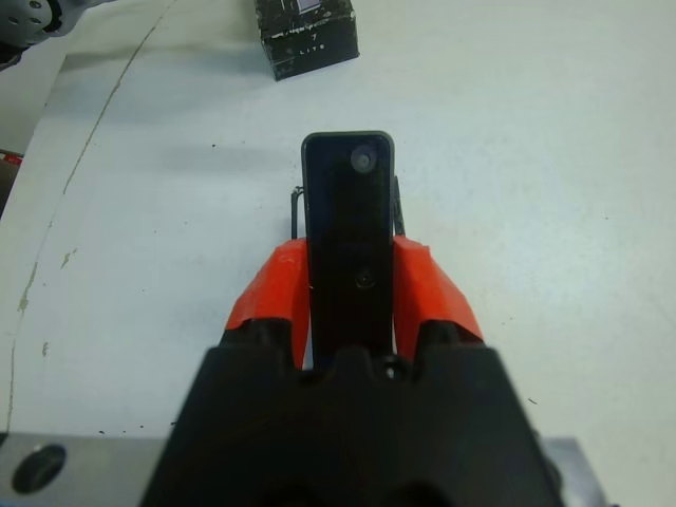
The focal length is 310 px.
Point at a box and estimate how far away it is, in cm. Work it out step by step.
Location: (308, 36)
Opposite edges: (261, 40), (355, 29)
Span in pixels = √((355 − 261)² + (40 − 29)²) = 95 px
Real span ≈ 5.3 cm
Distance from the camera = focal length × real span ÷ span in pixels = 310 × 5.3 ÷ 95 = 17.3 cm
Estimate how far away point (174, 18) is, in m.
0.228
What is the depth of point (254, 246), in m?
0.159
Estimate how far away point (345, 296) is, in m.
0.111
